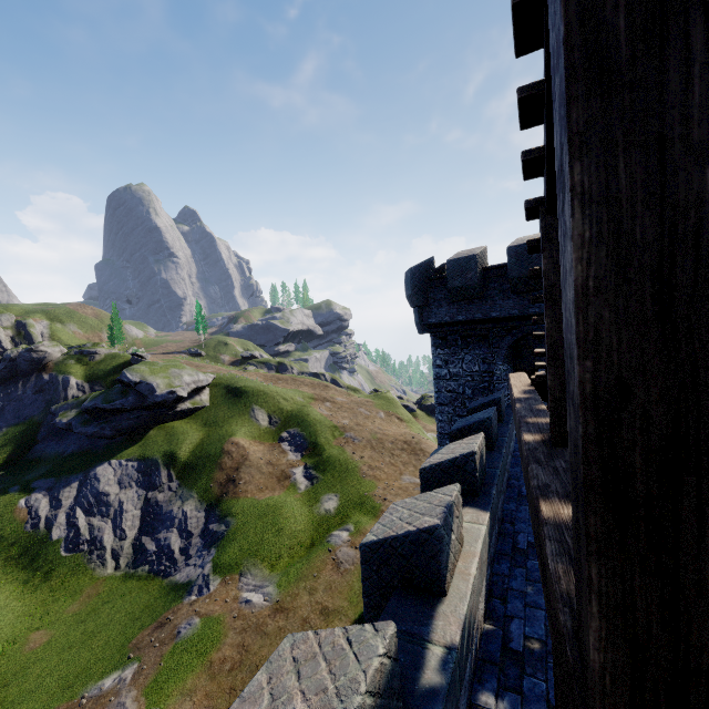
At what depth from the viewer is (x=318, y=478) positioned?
3541 cm

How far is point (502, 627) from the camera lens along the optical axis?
5363mm

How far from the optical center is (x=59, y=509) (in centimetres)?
3431

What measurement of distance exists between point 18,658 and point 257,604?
16.6 metres

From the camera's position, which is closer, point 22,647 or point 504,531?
point 504,531

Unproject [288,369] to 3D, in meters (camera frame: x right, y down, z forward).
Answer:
(-13.28, 3.01, 71.44)

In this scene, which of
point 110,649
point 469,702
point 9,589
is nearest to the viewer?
point 469,702

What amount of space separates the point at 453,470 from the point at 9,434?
5979 centimetres

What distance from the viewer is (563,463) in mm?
2137

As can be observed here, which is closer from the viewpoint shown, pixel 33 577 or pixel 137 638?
pixel 137 638

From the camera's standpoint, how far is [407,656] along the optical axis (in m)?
3.84

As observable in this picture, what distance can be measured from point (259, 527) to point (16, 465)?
111ft

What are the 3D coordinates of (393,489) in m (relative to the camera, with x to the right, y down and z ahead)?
(3.55, 12.16, 32.03)

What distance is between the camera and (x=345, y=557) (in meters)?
23.9

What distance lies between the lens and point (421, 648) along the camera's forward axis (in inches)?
154

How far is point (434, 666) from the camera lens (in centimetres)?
370

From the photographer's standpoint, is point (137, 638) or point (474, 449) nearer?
point (474, 449)

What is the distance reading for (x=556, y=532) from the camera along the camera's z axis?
1.45 m

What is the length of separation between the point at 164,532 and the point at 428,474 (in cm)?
3417

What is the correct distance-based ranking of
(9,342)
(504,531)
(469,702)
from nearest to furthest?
(469,702), (504,531), (9,342)

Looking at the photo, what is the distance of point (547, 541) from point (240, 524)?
32.8 meters

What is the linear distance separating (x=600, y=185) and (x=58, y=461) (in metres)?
52.3

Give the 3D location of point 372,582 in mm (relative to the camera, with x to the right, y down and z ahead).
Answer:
(263, 3271, 5094)
